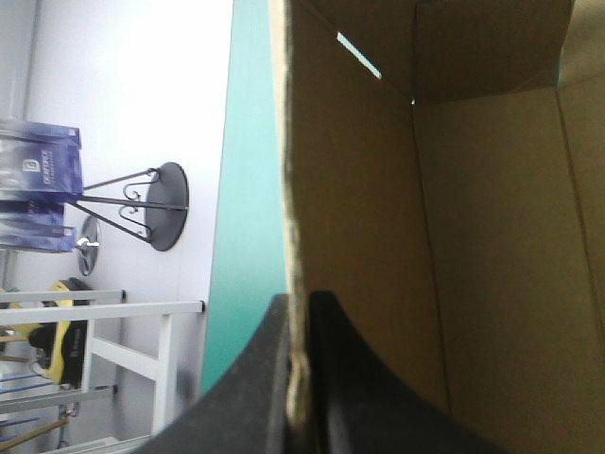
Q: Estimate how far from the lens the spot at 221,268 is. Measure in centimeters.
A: Its depth is about 65.5 cm.
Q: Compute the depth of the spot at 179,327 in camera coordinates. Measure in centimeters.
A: Roughly 285.8 cm.
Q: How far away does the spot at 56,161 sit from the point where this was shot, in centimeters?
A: It's roughly 281.9 cm from the lens.
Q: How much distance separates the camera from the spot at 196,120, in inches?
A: 117.1 in or so.
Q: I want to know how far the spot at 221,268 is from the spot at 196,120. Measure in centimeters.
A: Around 246.2 cm, point to point.
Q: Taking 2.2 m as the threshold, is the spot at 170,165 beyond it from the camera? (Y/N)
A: Y.
